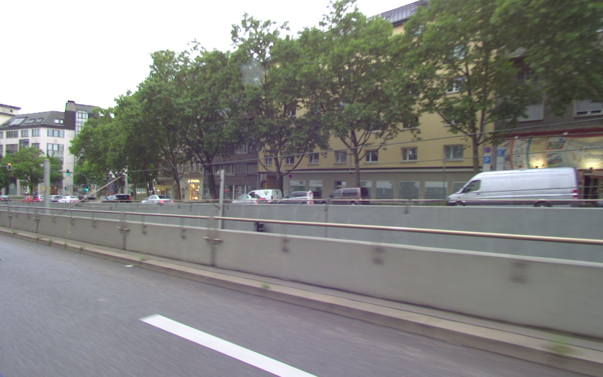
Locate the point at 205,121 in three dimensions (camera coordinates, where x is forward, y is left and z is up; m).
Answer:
(39.20, 10.34, 7.03)

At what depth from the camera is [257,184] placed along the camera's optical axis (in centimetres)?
4906

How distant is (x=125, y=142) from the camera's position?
154 ft

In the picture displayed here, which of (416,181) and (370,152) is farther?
(370,152)

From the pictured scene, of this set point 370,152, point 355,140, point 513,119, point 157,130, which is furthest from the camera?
point 157,130

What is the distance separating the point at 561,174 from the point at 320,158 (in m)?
24.6

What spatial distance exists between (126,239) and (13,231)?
9390mm

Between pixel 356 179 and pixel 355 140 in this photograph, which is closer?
pixel 355 140

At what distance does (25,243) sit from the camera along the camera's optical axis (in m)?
11.5

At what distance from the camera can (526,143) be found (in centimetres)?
2924

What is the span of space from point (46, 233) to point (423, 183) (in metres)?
29.9

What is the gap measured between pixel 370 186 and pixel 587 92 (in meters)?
20.2

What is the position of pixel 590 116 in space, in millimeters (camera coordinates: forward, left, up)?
(26971, -20104, 4903)

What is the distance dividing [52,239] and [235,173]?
136ft

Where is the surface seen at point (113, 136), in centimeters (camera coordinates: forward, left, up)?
(5338, 2791, 746)

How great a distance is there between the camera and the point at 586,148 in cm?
2691

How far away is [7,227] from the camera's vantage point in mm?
15072

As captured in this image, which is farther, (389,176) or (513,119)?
(389,176)

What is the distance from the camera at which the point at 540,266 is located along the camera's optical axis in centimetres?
1108

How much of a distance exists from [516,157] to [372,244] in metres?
21.0

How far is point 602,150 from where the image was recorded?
26386 mm

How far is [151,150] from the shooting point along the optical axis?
48.8 meters

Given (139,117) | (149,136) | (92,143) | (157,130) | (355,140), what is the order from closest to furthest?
(355,140)
(139,117)
(157,130)
(149,136)
(92,143)
